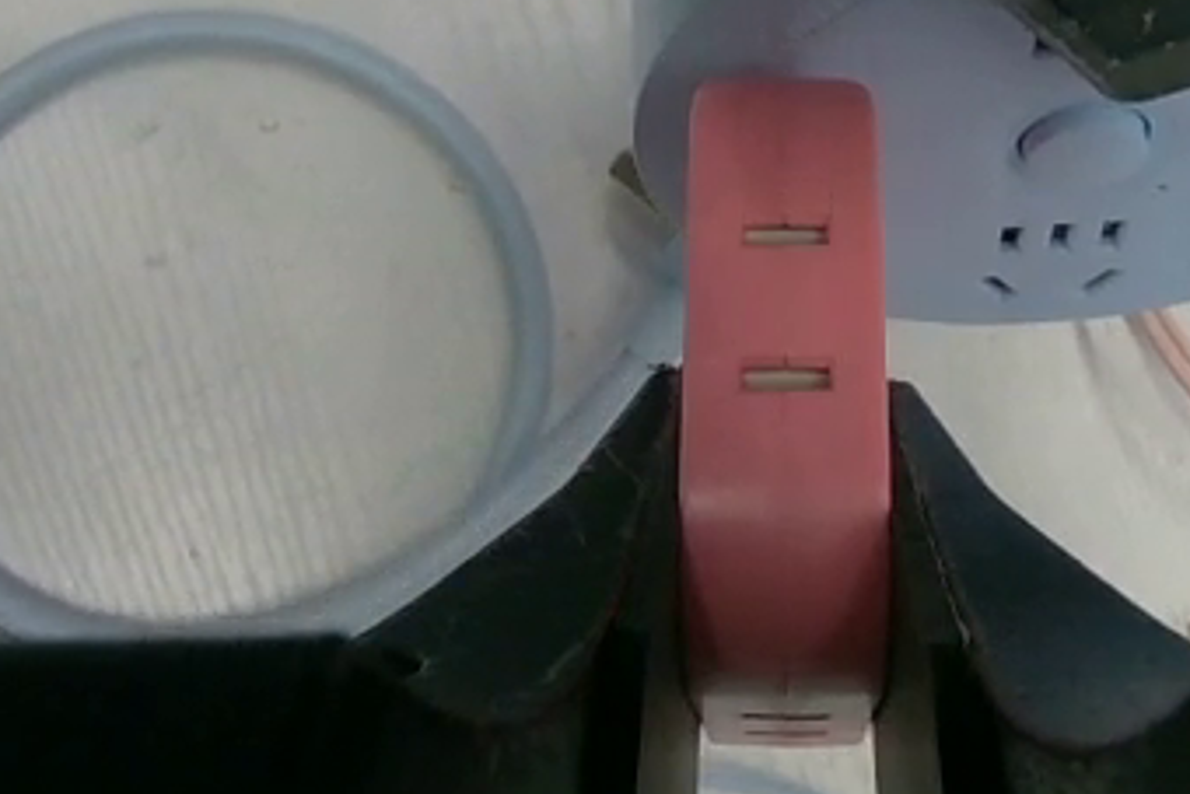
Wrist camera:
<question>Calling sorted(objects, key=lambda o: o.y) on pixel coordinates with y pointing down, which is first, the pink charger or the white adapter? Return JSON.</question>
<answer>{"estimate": "the white adapter"}</answer>
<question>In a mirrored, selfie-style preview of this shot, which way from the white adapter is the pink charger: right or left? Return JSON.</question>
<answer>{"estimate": "right"}</answer>
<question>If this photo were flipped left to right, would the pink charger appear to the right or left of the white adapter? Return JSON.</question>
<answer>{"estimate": "right"}</answer>
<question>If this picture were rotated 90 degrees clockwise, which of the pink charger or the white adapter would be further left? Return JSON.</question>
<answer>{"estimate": "the pink charger"}</answer>
